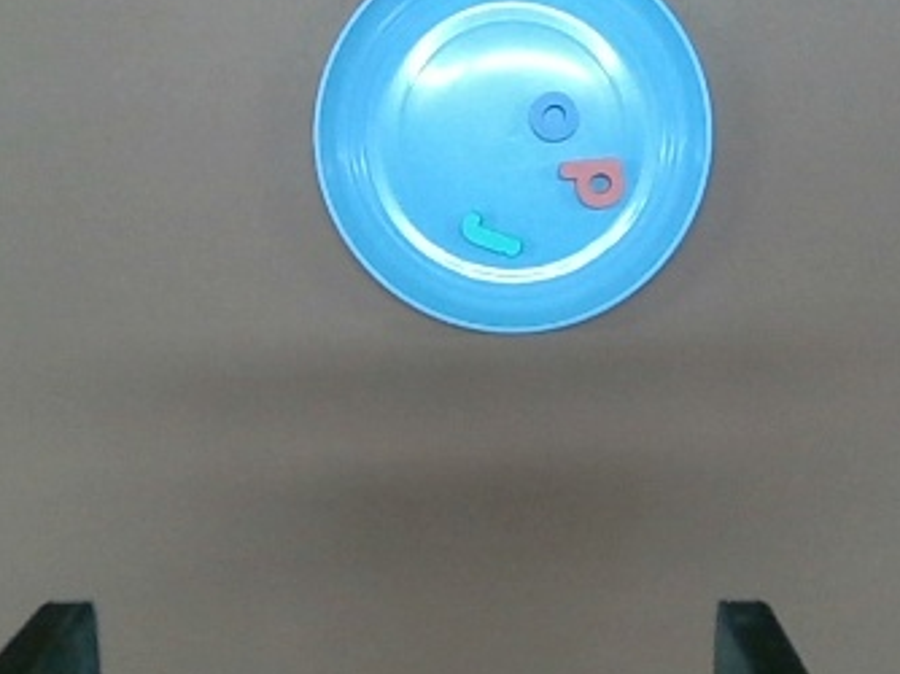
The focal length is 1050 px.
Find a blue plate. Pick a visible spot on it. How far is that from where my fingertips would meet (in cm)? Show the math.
Where the fingertips would meet: at (411, 622), depth ≈ 16.4 cm
Blue plate: at (392, 55), depth ≈ 53.3 cm
Ahead = object depth - fingertip depth = 53.3 - 16.4 = 36.9 cm
Right of the fingertips ≈ -3.3 cm
Down from the fingertips ≈ -15.0 cm
Distance = √(ahead² + right² + down²) = √(36.9² + (-3.3)² + (-15.0)²) = 40.0 cm
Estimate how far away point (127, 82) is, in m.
0.545
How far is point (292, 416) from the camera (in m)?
0.558
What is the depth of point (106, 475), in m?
0.562
